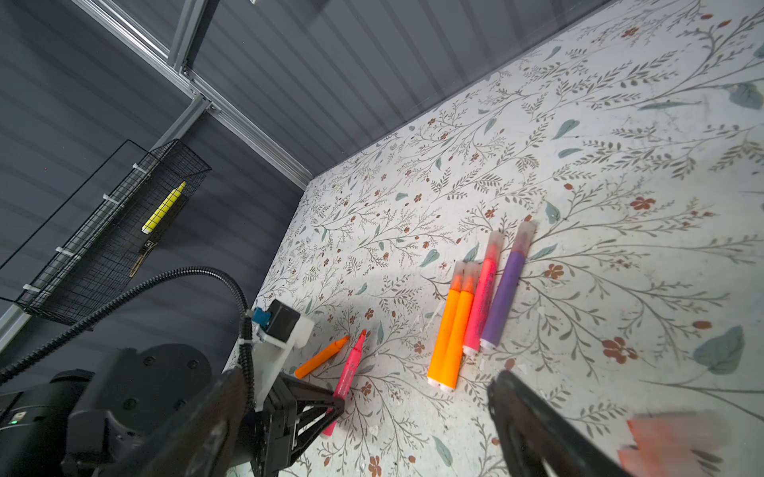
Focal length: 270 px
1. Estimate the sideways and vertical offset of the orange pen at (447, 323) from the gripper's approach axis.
To line the gripper up with the orange pen at (447, 323) in its own frame, it should move 0.090 m right and 0.129 m down.
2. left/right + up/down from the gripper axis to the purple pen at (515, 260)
It's 0.156 m right and 0.062 m down in the gripper's frame.
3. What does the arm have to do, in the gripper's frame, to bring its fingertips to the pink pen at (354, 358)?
The hand-frame displacement from the fingertips to the pink pen at (354, 358) is 0.015 m left, 0.205 m down and 0.180 m forward.
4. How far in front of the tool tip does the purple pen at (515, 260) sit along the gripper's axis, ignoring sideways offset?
About 0.172 m.
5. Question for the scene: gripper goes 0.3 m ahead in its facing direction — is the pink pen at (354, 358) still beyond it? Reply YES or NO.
NO.
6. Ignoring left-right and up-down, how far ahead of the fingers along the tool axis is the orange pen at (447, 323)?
0.159 m or so.
